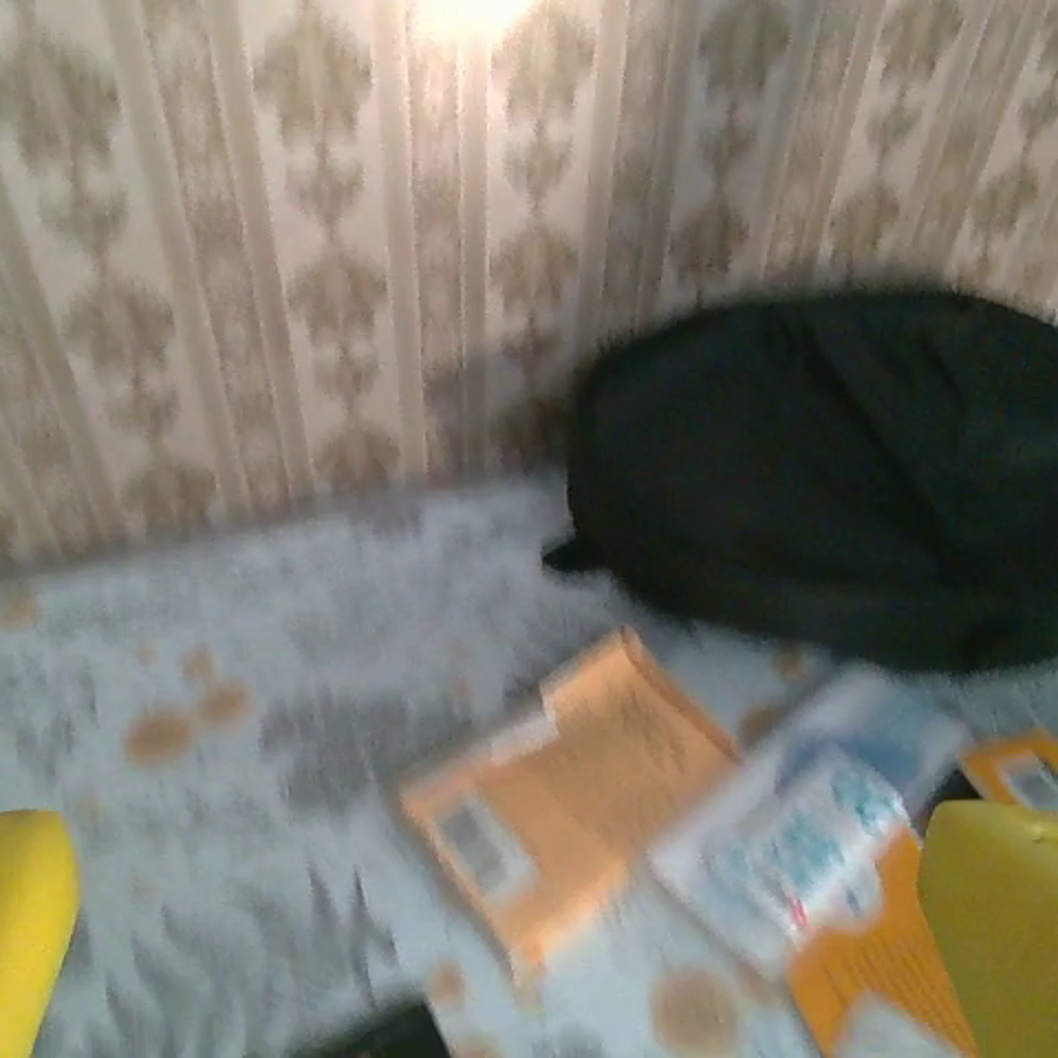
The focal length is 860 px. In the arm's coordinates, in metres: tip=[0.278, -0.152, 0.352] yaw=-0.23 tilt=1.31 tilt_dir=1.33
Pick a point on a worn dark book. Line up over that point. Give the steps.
Worn dark book: pixel (395, 1023)
Spot straight below the gripper: below the picture
Gap right in the picture ≈ -0.036 m
Gap up in the picture ≈ 0.092 m
Picture right, in the arm's axes = (cos(yaw), sin(yaw)) = (cos(-0.23), sin(-0.23)) = (0.974, -0.228)
Picture up, in the arm's axes = (-sin(yaw), cos(yaw)) = (0.228, 0.974)
Move = gap right · picture right + gap up · picture up = -0.036 · (0.974, -0.228) + 0.092 · (0.228, 0.974) = (-0.014, 0.098) m
New position = tip + move = (0.278, -0.152) + (-0.014, 0.098) = (0.264, -0.054) m
Distance to move = √((-0.014)² + 0.098²) = 0.099 m
Already lined up (within 0.02 m)? 0.099 ≥ 0.02, so no
